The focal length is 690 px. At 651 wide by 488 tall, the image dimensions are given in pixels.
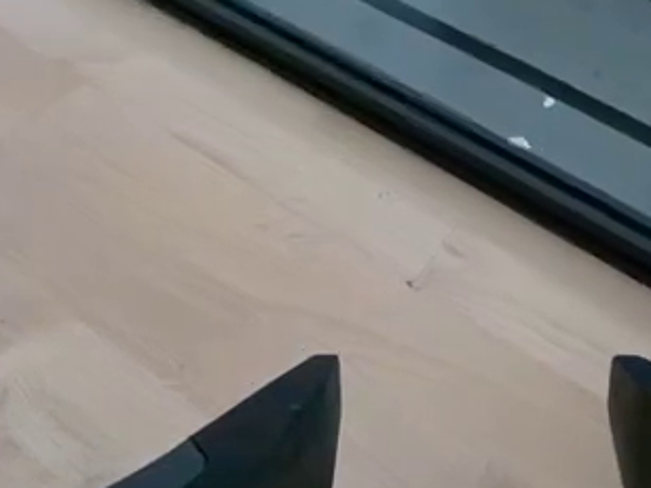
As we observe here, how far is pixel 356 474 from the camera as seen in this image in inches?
9.49

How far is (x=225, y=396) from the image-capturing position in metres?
0.26

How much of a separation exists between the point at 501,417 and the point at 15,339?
187 millimetres

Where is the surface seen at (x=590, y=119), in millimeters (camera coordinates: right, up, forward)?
(645, 303, 1601)

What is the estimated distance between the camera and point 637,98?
5.427 feet

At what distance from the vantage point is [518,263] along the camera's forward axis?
296mm

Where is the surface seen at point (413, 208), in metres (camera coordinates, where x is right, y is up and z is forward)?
(0.041, 0.016, 0.314)

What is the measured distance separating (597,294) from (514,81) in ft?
4.93

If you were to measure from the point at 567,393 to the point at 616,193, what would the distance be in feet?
4.39

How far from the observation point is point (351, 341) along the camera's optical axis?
273 millimetres

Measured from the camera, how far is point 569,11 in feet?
6.11

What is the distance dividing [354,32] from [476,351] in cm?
161.6

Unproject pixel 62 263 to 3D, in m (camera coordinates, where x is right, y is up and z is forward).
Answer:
(-0.106, -0.008, 0.294)

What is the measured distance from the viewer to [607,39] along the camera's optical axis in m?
1.79

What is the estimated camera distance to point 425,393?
10.23 inches

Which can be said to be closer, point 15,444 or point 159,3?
point 15,444

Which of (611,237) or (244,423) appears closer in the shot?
(244,423)

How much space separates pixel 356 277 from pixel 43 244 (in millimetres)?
130

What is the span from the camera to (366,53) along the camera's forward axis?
67.90 inches

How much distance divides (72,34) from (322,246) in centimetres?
18.8

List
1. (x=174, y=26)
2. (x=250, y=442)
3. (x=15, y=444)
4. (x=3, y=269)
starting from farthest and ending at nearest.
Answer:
1. (x=174, y=26)
2. (x=3, y=269)
3. (x=15, y=444)
4. (x=250, y=442)

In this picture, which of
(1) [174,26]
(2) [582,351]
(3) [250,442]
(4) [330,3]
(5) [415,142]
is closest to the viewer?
(3) [250,442]

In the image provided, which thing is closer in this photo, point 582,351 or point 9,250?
point 582,351
